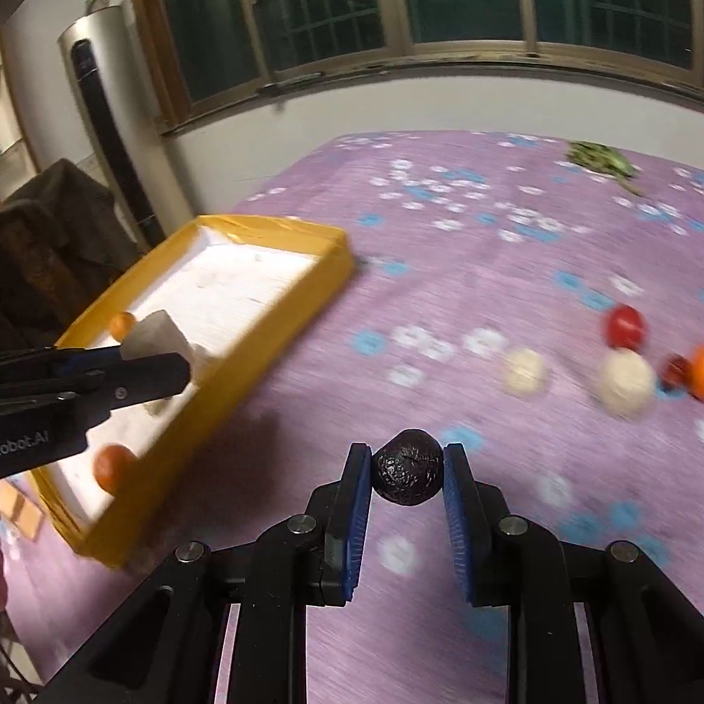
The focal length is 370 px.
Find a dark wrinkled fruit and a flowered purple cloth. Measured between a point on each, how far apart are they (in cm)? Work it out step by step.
Dark wrinkled fruit: at (409, 466), depth ~ 10.9 cm
Flowered purple cloth: at (525, 258), depth ~ 29.5 cm
Difference in the image plane ~ 15.7 cm
Depth difference = 29.5 - 10.9 = 18.6 cm
Straight-line distance = sqrt(difference in the image plane**2 + depth difference**2) = sqrt(15.7**2 + 18.6**2) = 24.3 cm
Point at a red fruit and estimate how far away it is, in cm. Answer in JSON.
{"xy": [624, 326], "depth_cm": 20.2}
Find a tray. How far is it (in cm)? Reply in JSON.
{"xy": [285, 311], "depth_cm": 24.9}
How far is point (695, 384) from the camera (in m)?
0.174
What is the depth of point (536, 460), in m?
0.181
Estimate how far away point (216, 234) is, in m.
0.379
